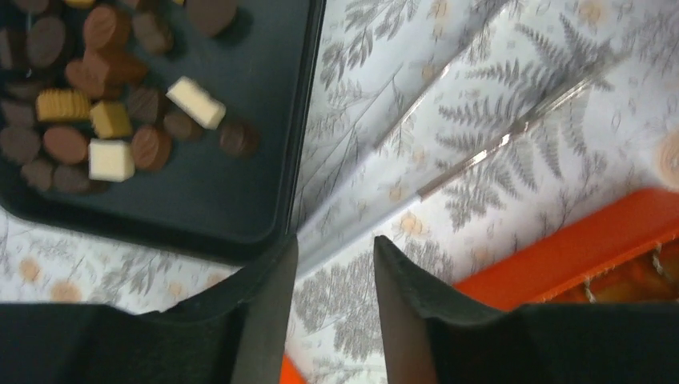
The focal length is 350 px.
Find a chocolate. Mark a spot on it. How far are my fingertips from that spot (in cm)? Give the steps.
Where the fingertips would meet: at (336, 239), depth ~ 14.9 cm
Chocolate: at (110, 118), depth ~ 24.9 cm
Ahead = object depth - fingertip depth = 24.9 - 14.9 = 10.0 cm
Right of the fingertips ~ -16.7 cm
Down from the fingertips ~ -7.5 cm
Total distance = sqrt(ahead**2 + right**2 + down**2) = sqrt(10.0**2 + (-16.7)**2 + (-7.5)**2) = 20.9 cm
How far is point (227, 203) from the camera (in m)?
0.272
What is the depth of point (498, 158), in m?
0.246
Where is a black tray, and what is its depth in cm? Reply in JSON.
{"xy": [200, 200], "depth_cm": 27.4}
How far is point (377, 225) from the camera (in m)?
0.264
